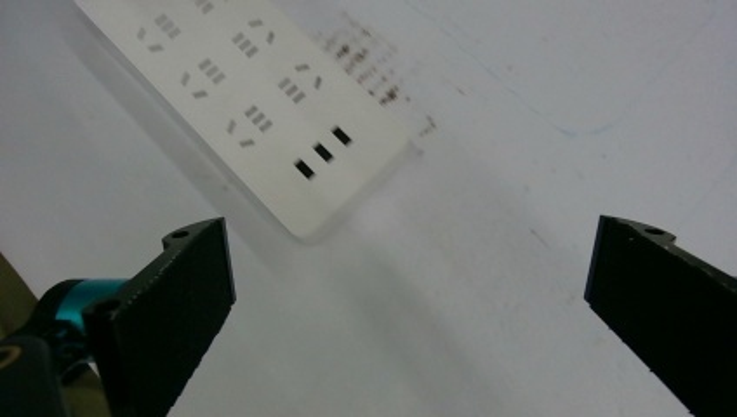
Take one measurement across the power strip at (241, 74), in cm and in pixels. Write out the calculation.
True span ≈ 8.5 cm
Opposite edges: (191, 125), (292, 24)
Span in pixels = √((292 - 191)² + (125 - 24)²) = 143 px
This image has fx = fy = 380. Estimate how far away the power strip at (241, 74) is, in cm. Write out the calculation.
Distance from the camera = focal length · true span / span in pixels = 380 · 8.5 / 143 = 22.6 cm
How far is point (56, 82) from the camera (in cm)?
24.7
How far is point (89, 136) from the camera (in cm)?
23.9
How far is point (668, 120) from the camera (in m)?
0.248
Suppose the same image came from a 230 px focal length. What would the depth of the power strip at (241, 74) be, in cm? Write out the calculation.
Distance from the camera = focal length · true span / span in pixels = 230 · 8.5 / 143 = 13.7 cm
